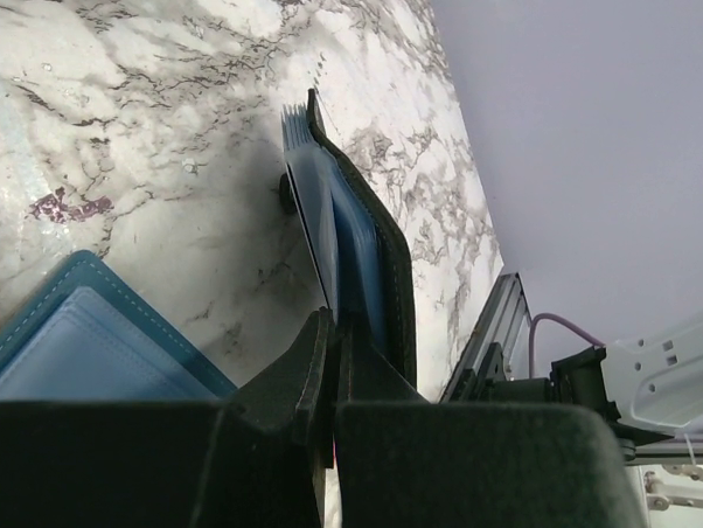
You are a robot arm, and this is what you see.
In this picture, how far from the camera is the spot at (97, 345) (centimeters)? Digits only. 13.2
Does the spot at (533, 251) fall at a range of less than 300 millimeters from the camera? no
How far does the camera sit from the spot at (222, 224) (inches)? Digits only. 7.9
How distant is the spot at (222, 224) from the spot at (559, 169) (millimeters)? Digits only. 567
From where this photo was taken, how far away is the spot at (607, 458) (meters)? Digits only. 0.031
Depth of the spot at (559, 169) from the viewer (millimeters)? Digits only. 632
